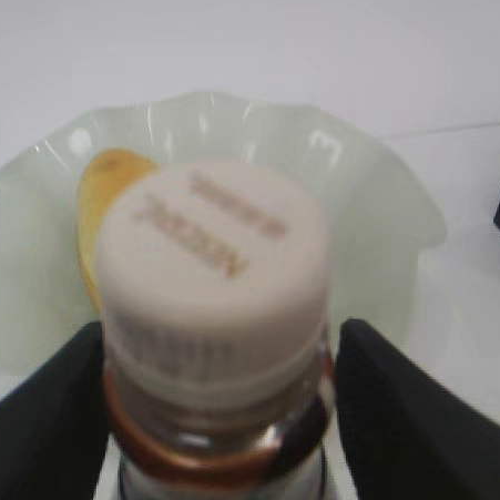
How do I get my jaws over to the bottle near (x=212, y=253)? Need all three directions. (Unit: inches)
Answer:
0.1 inches left, 1.7 inches up and 1.6 inches back
